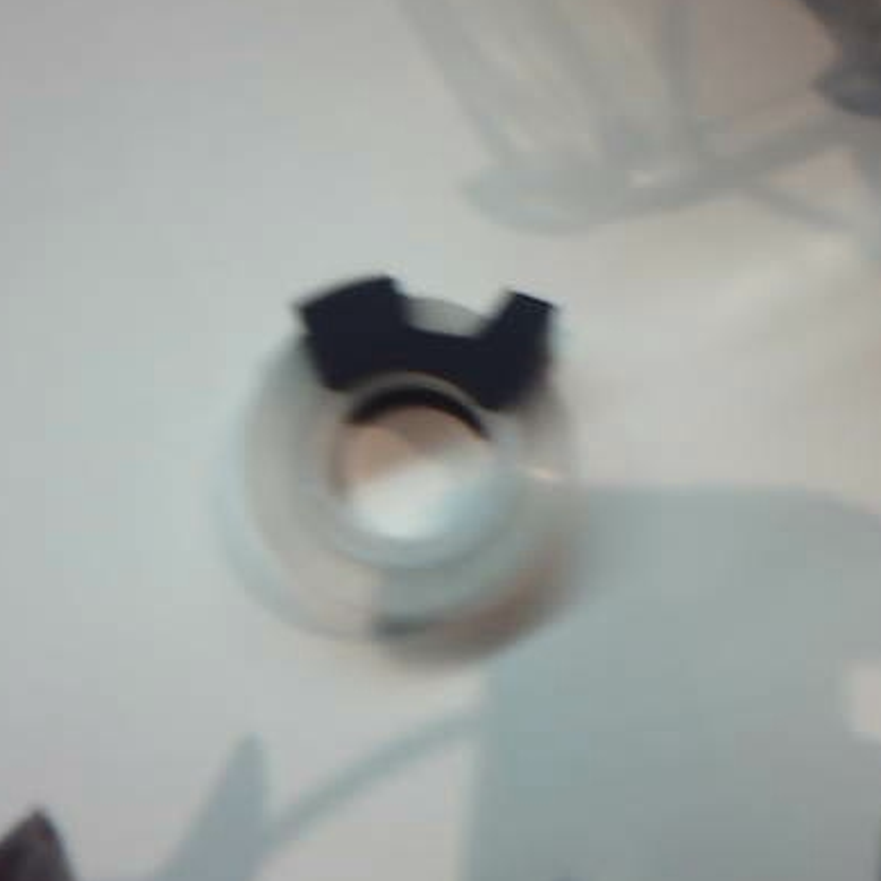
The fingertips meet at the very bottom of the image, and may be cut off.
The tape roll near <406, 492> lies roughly 0.079 m from the fingertips.
